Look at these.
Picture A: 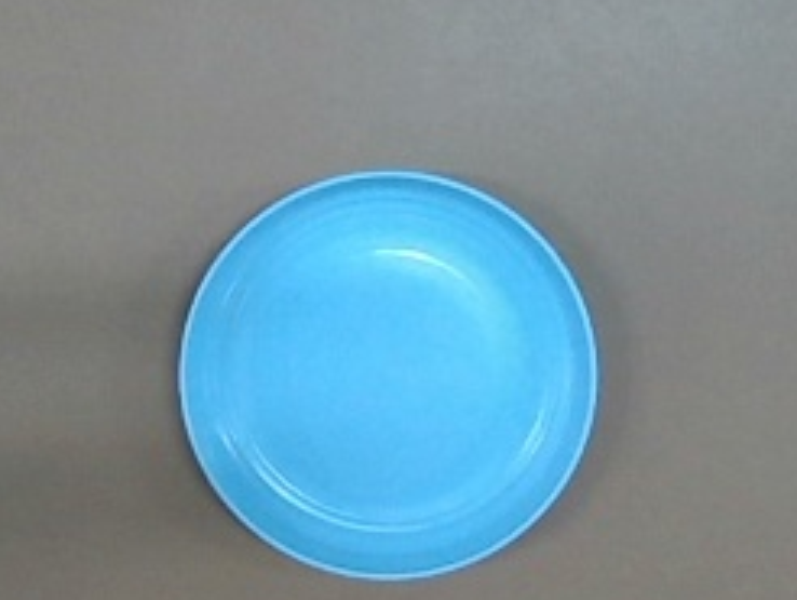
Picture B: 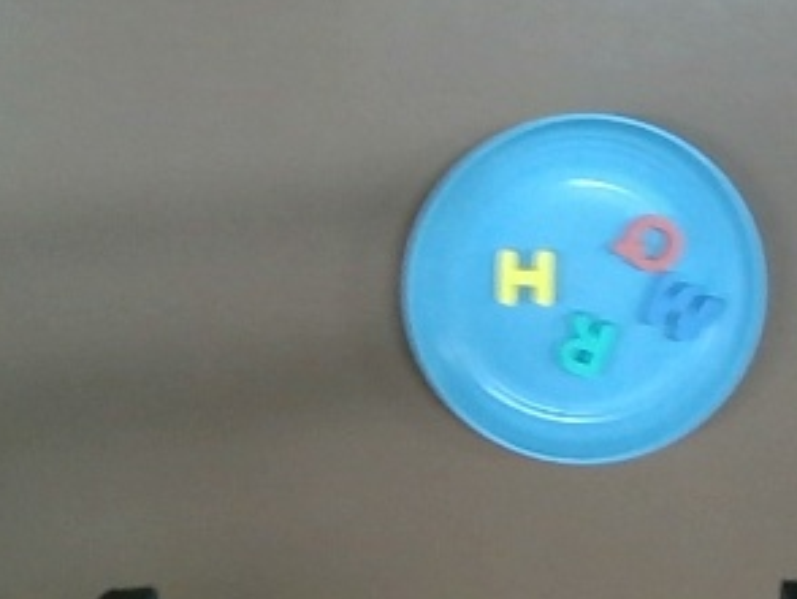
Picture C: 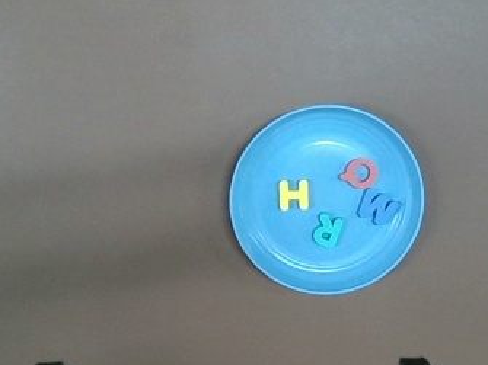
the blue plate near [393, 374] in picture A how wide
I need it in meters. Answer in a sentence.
The physical width of the blue plate near [393, 374] in picture A comes out to 0.198 m.
